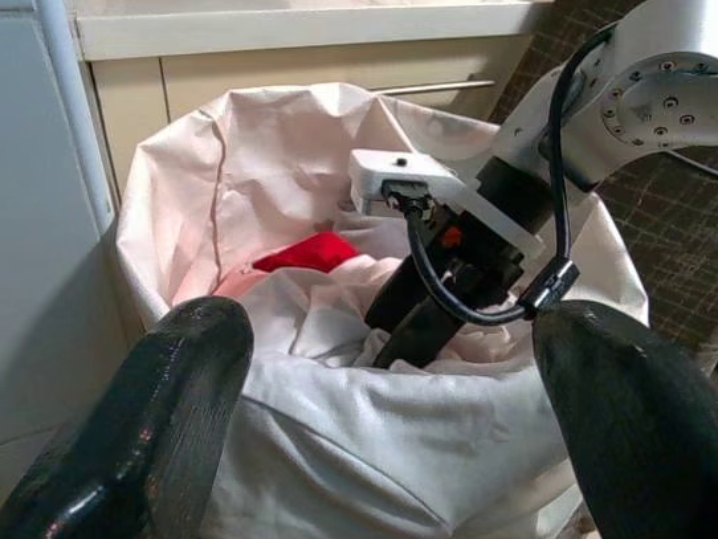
Q1. depth from camera for the red garment at [306, 250]
Give it in centimeters. Answer in a sentence.
A1. It's roughly 47.0 cm from the lens.

Q2. Which is nearer in depth, point [439, 219] or point [448, 513]? Answer in a sentence.
A2. The closer one is point [448, 513].

Q3. Point [277, 442] or point [592, 327], farther from camera? Answer in a sentence.
A3. The farther one is point [277, 442].

Q4. Along the viewing direction, how far away is point [633, 205] (centimeters)? Answer in a sentence.
A4. I'd estimate 51.2 cm.

Q5. Out of point [636, 429] and point [681, 99], which is closer in? Tell me briefly.
A5. Point [636, 429], it seems.

Q6. Can you measure the red garment at [306, 250] to point [592, 327] (centimeters)? Tell me briefly.
A6. Straight line: 39.6 cm.

Q7. Compute the norm of the vector from point [439, 219] to point [636, 429]. Give it in centimeters. Tell me briefly.
A7. Estimated: 23.0 cm.

